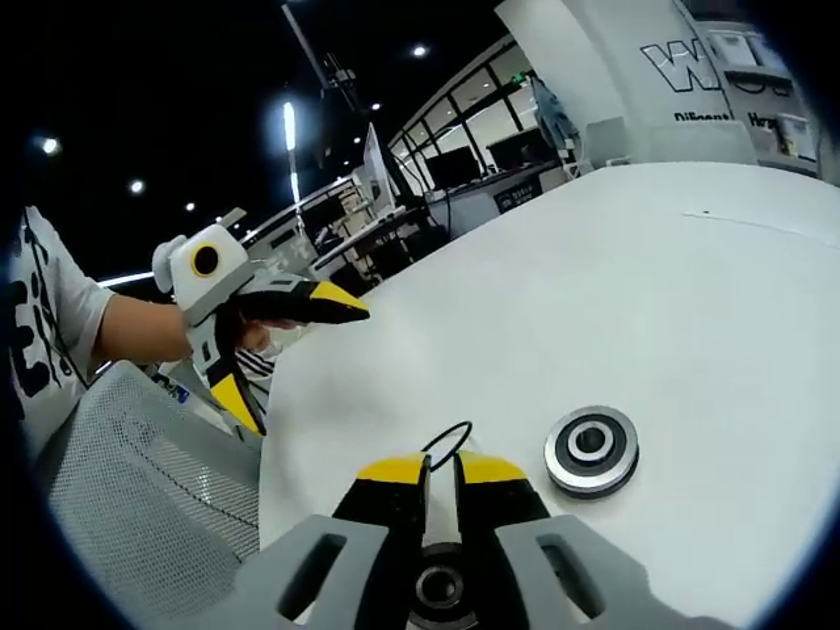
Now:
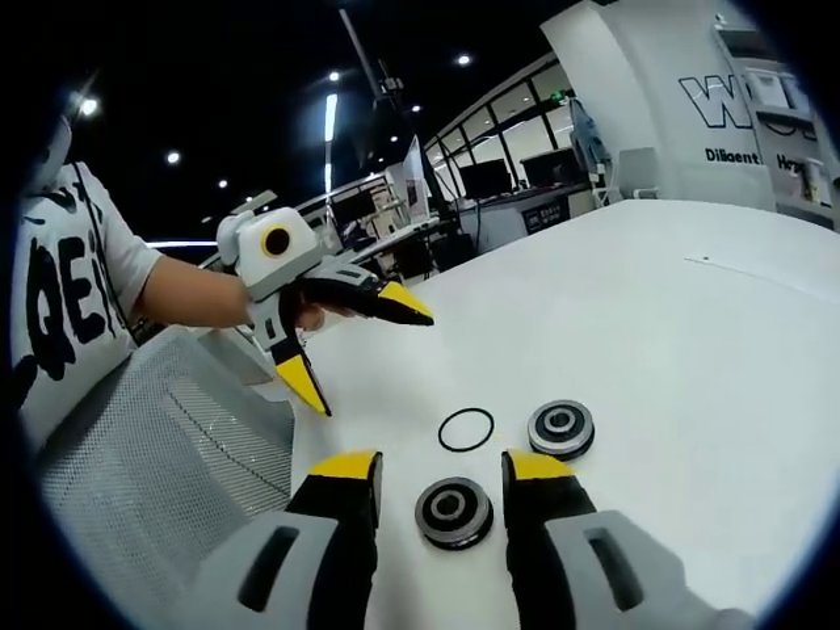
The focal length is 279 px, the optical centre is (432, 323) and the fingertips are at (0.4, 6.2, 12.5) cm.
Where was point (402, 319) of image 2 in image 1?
[337, 318]
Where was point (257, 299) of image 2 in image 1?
[195, 324]
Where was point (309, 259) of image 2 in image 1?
[241, 274]
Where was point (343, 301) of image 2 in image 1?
[279, 312]
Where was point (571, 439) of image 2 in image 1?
[609, 469]
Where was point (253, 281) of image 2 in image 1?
[188, 305]
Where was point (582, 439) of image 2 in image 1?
[624, 467]
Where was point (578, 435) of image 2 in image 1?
[618, 462]
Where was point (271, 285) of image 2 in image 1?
[206, 307]
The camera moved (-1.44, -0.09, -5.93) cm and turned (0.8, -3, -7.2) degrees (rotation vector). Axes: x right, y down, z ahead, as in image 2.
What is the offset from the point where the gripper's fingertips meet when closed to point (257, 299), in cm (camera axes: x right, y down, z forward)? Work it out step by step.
In image 1: (195, 324)
Lens distortion: too large to triangulate
Depth ≈ 20.6 cm
Right of the camera ≈ -15.0 cm
Down from the camera ≈ -2.1 cm
Offset = (right, down, depth) - fingertips = (-15.0, -2.1, 20.6) - (0.4, 6.2, 12.5) = (-15.4, -8.3, 8.1) cm
Between the fingers? no
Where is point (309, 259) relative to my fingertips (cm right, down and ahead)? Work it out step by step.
In image 1: (241, 274)
Lens distortion: too large to triangulate
Depth ≈ 22.8 cm
Right of the camera ≈ -11.1 cm
Down from the camera ≈ -5.8 cm
Offset = (right, down, depth) - fingertips = (-11.1, -5.8, 22.8) - (0.4, 6.2, 12.5) = (-11.5, -12.0, 10.3) cm
Between the fingers? no
